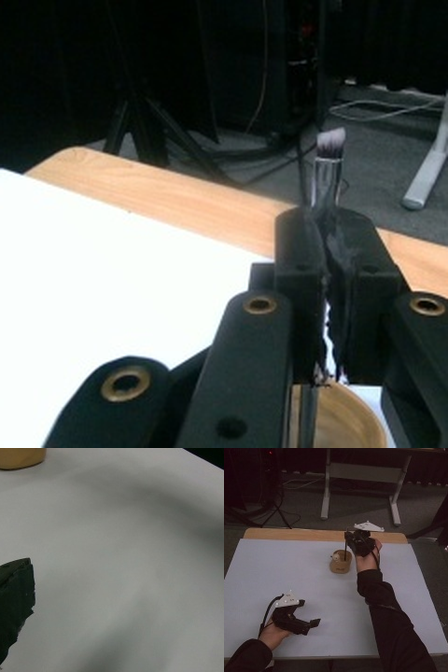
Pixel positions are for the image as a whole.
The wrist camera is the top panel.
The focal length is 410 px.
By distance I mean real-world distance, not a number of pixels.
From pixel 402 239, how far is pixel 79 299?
0.950 feet

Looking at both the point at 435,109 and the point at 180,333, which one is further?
the point at 435,109

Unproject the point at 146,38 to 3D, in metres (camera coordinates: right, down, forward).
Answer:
(-0.243, -0.598, 1.343)

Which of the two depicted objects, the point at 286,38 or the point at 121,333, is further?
the point at 286,38

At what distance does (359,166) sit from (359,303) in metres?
1.50

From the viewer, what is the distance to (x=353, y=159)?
59.68 inches

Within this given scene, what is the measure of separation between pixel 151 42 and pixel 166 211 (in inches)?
42.35

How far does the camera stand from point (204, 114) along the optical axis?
1453mm

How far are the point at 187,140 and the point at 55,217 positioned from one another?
42.10 inches

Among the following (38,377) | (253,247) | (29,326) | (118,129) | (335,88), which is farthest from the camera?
(335,88)

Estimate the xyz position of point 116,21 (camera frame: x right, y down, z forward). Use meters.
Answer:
(-0.308, -0.592, 1.230)

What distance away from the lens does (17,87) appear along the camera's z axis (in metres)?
1.13

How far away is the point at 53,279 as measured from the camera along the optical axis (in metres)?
0.36

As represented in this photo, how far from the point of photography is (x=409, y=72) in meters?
1.79

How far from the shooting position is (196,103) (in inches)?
56.43

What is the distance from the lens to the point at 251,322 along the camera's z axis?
0.07 metres

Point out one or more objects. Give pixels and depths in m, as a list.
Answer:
- brush (327, 166): 0.094 m
- cup (345, 420): 0.182 m

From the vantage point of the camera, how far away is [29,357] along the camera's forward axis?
0.31 m
